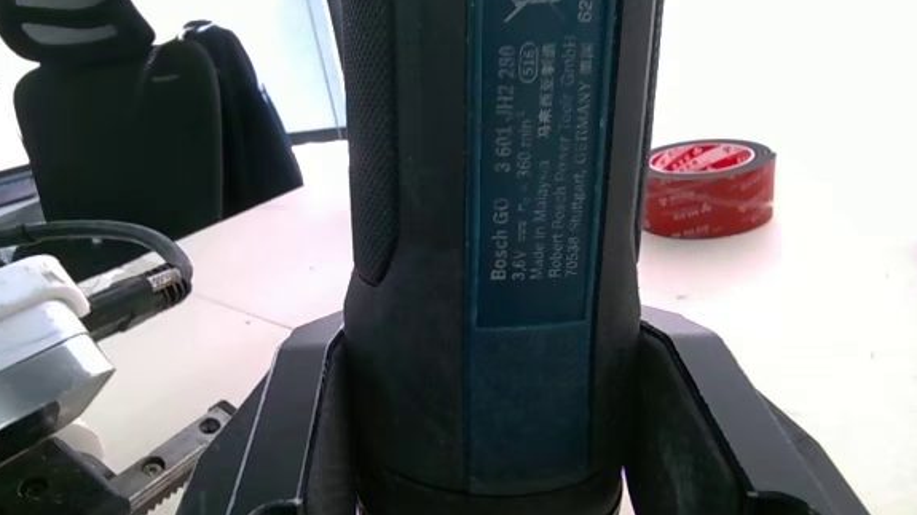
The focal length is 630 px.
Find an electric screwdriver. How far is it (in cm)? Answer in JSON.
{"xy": [499, 48], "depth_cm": 6.0}
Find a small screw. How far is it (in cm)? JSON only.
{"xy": [153, 467], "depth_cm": 15.5}
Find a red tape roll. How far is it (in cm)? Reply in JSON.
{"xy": [708, 185], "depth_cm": 44.9}
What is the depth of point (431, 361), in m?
0.071
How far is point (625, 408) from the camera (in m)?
0.079
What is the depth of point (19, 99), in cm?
108.4
